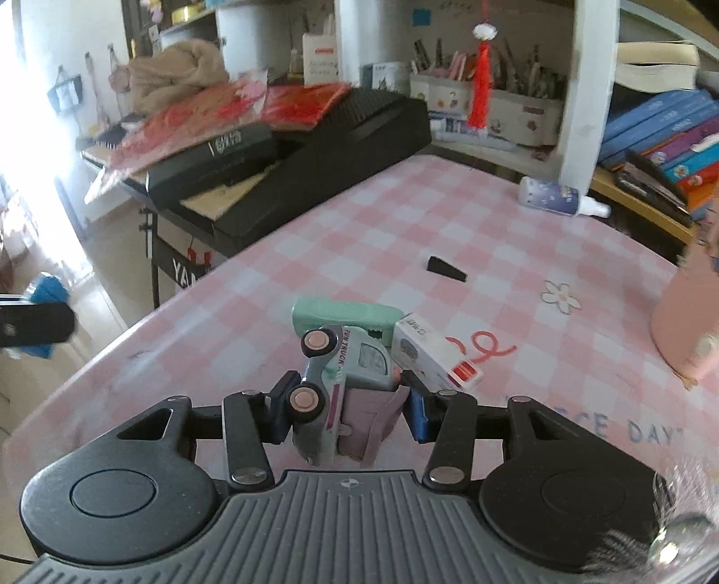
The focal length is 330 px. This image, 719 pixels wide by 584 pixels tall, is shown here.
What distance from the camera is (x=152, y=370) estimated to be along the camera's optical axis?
0.643ft

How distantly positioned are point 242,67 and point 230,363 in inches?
33.70

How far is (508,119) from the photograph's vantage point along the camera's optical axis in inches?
17.81

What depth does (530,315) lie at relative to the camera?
0.220 metres

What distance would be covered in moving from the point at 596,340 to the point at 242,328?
258 mm

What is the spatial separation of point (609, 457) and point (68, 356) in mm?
1695

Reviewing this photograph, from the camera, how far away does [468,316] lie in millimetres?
222

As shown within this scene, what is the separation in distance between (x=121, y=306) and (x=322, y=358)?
1.614 metres

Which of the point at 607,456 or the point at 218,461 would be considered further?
the point at 218,461

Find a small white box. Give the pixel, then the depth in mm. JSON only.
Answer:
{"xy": [434, 353], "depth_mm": 165}

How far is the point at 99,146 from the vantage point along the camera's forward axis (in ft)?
2.229

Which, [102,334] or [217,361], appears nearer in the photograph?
[217,361]

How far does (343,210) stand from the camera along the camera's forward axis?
326 mm

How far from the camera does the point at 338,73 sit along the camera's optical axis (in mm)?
545

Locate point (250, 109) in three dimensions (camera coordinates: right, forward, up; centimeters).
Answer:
(-14.5, 42.7, 28.1)

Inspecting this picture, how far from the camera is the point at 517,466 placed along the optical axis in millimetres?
55

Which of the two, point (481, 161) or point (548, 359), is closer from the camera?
point (548, 359)

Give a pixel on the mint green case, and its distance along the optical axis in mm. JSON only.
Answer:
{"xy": [346, 315], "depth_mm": 197}

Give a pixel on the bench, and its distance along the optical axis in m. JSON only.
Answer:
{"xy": [450, 234], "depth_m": 0.292}

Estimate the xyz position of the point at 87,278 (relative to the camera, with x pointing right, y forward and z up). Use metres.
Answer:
(-1.489, 1.496, 0.120)

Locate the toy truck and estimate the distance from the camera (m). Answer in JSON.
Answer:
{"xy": [342, 382], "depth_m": 0.106}
